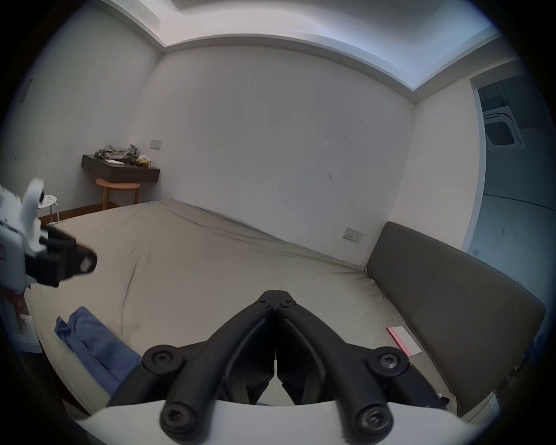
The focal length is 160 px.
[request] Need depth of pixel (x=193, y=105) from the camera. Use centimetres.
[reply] I'd estimate 122.6 centimetres.
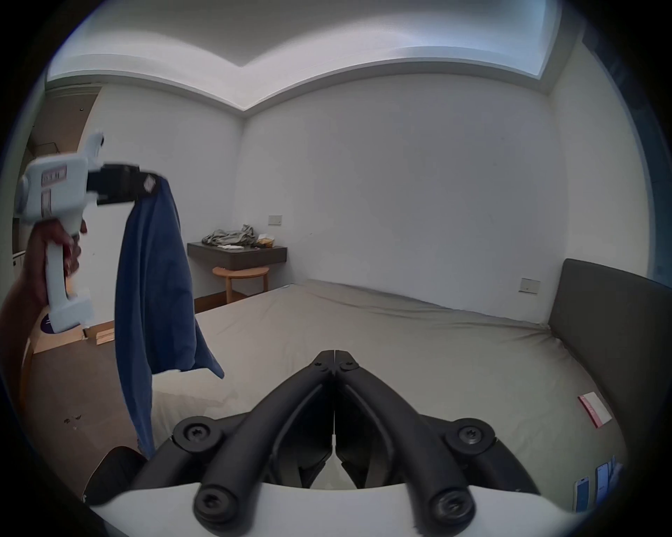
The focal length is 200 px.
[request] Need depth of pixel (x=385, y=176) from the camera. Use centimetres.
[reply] I'd estimate 131.5 centimetres.
